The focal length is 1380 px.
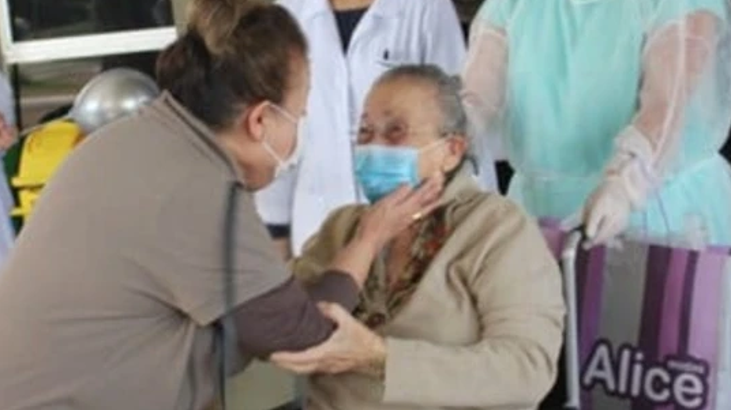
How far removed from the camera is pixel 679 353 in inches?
84.0

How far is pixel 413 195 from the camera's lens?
2069 millimetres

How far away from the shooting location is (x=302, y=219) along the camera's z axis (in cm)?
318

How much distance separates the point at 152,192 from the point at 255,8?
11.5 inches

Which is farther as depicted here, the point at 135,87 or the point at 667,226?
the point at 135,87

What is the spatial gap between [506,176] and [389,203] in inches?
84.9

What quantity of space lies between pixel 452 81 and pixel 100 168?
0.71m

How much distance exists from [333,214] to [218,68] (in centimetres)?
60

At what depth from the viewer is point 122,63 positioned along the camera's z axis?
4477 millimetres

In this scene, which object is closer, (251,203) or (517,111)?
(251,203)

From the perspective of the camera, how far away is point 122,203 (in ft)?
5.42

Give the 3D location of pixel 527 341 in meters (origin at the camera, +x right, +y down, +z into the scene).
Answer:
(0.23, 0.20, 2.00)

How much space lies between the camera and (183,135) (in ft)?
5.59

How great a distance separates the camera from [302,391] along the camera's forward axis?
252 cm

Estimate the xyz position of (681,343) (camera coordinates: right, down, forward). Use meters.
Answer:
(0.48, 0.21, 2.13)

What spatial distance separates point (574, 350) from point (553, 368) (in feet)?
0.39

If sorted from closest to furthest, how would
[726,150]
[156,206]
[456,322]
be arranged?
1. [156,206]
2. [456,322]
3. [726,150]

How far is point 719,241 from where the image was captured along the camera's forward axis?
7.64ft

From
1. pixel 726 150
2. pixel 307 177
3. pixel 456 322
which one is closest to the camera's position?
pixel 456 322

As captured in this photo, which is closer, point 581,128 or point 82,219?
point 82,219

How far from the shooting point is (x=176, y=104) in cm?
175

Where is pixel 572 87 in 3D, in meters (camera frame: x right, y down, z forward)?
(0.35, -0.20, 2.34)

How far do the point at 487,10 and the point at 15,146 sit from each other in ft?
6.00
